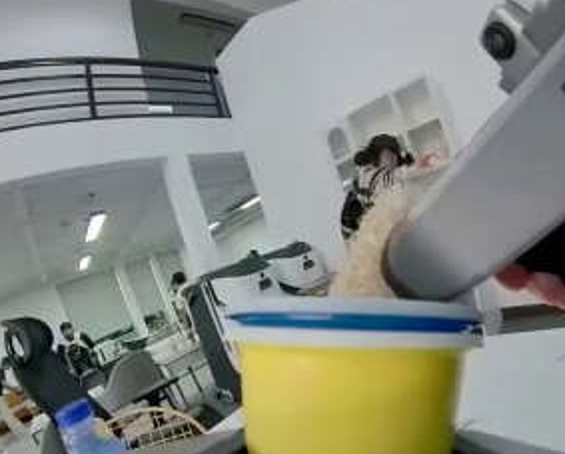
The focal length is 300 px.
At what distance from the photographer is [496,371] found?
34.2cm

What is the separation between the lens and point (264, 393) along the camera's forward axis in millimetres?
65

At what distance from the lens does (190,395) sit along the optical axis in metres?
2.860

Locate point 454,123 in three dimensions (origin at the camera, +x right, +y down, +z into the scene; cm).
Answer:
(120.9, -80.6, 195.9)

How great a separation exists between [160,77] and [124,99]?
53.5 cm

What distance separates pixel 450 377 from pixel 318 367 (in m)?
0.032

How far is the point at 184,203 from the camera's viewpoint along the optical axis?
10.375 ft

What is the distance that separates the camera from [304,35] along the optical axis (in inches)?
112.71

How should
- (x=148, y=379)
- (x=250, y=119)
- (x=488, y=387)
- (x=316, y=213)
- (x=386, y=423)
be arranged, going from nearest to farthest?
(x=386, y=423)
(x=488, y=387)
(x=148, y=379)
(x=316, y=213)
(x=250, y=119)

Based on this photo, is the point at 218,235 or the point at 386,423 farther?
the point at 218,235

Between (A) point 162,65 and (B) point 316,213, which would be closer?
(B) point 316,213

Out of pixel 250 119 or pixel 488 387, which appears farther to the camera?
pixel 250 119

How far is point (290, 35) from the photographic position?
9.829 feet

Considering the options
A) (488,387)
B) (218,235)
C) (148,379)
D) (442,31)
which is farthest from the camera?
(218,235)

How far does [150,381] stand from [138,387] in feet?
0.345

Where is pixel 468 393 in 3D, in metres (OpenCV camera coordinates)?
(0.256, 0.228, 0.324)

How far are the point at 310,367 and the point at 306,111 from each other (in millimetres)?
3118

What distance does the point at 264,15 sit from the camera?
3.239 m

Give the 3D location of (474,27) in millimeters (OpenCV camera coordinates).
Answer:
(1283, -1515, 1757)

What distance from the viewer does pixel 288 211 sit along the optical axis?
10.786ft

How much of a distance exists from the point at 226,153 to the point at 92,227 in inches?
83.38

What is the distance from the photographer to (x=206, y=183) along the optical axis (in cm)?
479.7

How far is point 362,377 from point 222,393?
8.721ft
